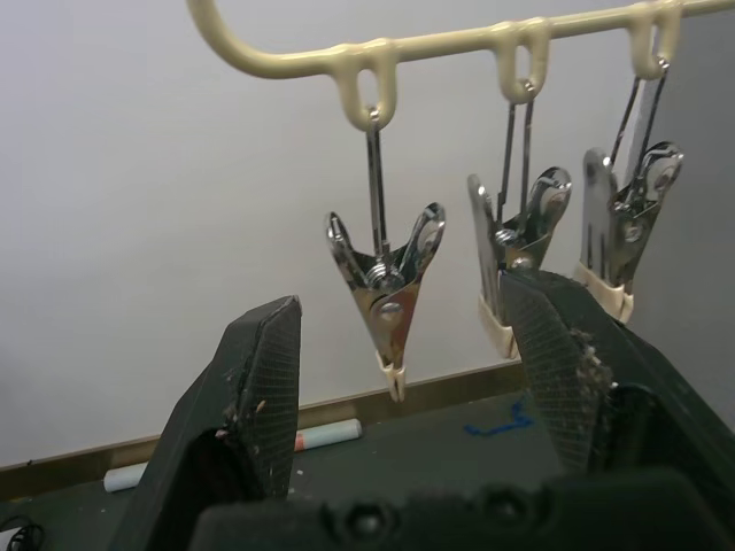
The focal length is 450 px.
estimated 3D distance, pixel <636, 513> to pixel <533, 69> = 18.2cm
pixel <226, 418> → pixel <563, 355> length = 5.4cm
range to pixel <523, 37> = 17.6cm
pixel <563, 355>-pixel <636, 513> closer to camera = pixel <636, 513>
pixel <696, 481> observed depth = 6.0cm
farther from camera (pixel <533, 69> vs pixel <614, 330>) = pixel <533, 69>
